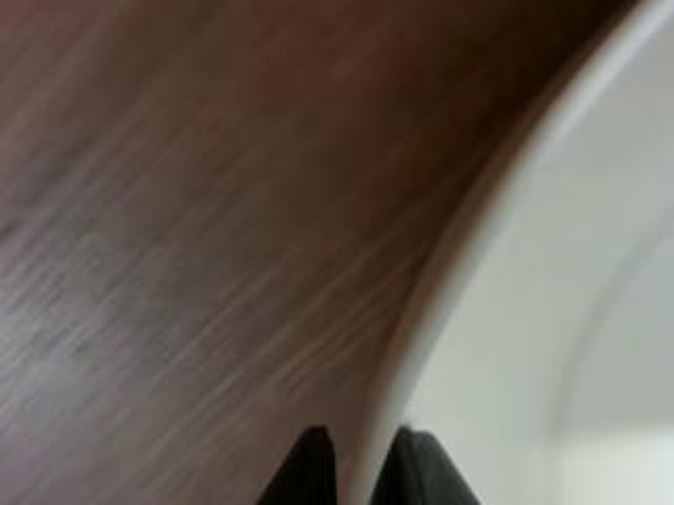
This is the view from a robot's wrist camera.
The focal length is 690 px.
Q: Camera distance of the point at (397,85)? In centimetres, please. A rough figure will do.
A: 11 centimetres
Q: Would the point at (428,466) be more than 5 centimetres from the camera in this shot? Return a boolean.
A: true
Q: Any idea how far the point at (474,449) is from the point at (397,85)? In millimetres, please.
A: 69 millimetres
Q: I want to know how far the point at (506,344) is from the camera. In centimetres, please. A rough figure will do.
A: 12 centimetres
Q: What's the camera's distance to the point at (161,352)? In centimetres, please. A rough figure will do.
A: 12 centimetres
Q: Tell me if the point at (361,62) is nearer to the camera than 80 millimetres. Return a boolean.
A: false
